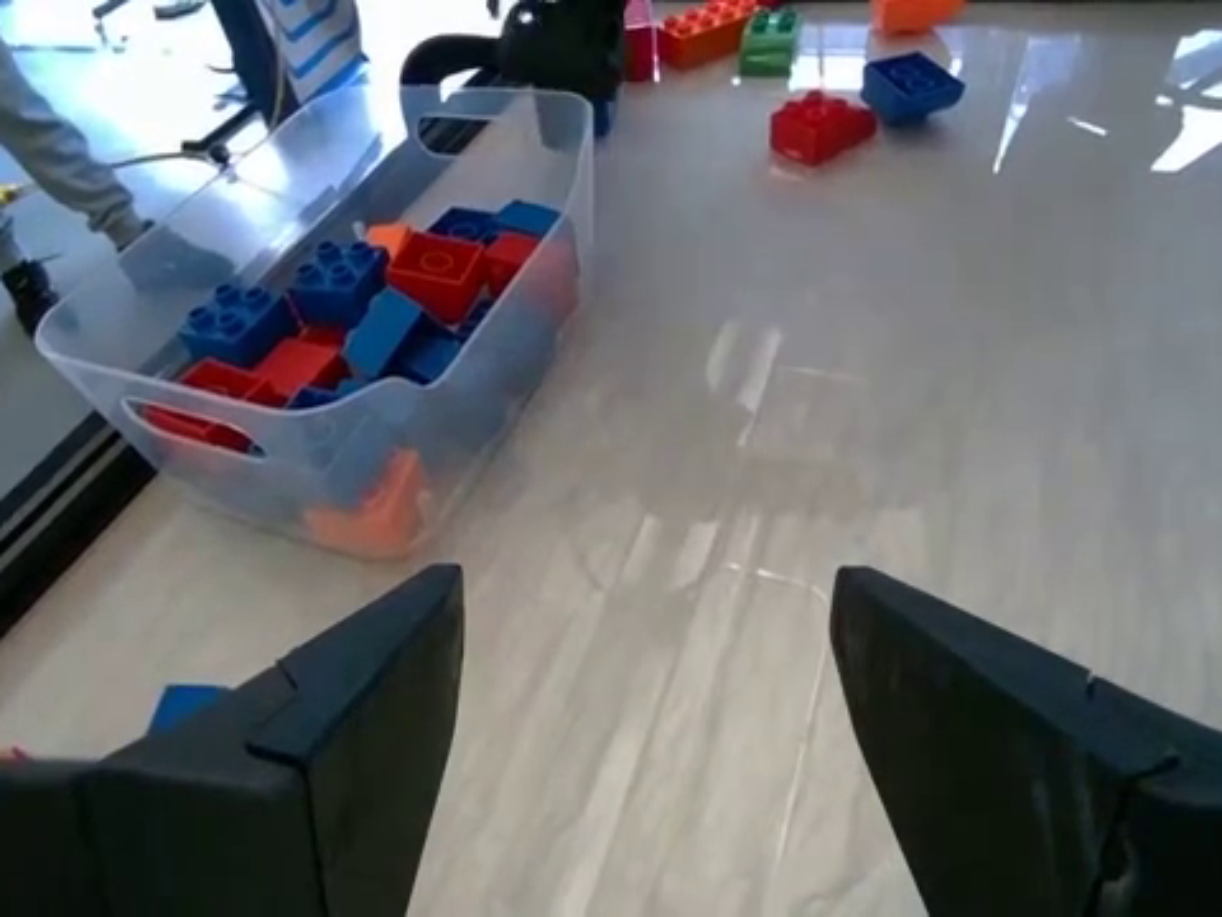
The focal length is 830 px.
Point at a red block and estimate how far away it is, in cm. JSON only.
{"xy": [823, 126], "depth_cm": 42.0}
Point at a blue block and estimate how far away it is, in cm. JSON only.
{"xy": [912, 87], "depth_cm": 42.8}
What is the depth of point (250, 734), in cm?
6.4
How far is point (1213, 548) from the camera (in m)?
0.245
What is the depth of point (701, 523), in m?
0.282
